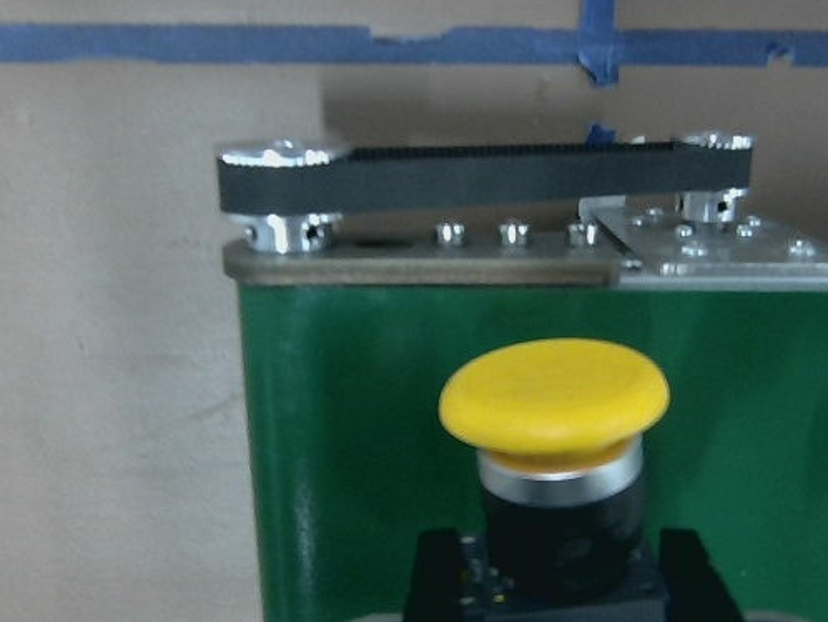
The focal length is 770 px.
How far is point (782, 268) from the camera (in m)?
0.16
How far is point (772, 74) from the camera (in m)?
0.22
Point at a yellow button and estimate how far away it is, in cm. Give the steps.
Pixel: (567, 396)
Endpoints: (441, 397), (669, 397)
Size in the image = 669 − 441 = 228 px
Real size ≈ 4.0 cm
Distance = focal length × real size / size in the image = 770 × 4.0 / 228 = 13.5 cm
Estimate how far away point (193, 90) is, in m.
0.21
